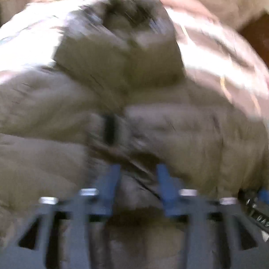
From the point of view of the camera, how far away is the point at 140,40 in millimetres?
161

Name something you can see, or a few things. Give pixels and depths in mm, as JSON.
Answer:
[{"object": "dark strap", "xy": [109, 130], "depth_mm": 179}, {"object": "coat", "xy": [34, 150], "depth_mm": 143}]

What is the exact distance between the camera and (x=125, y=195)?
0.516 feet

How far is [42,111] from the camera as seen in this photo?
0.511 ft

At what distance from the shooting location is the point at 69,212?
2.46 inches

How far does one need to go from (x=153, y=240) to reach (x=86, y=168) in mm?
128

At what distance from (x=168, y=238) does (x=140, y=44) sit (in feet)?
0.883

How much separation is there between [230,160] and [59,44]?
14.38 inches

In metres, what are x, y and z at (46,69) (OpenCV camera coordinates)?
(-0.156, -0.113, 0.182)

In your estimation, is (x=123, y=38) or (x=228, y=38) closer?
(x=123, y=38)

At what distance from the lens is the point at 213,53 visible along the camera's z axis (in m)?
0.354

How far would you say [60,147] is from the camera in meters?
0.157

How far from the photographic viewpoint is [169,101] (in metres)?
0.208

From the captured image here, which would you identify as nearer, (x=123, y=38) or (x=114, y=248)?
(x=114, y=248)

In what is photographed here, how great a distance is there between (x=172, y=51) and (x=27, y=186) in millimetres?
294

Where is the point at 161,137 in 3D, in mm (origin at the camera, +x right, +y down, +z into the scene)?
(36, 5, 186)

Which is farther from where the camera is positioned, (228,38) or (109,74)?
(228,38)

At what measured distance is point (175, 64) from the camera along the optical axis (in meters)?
0.203
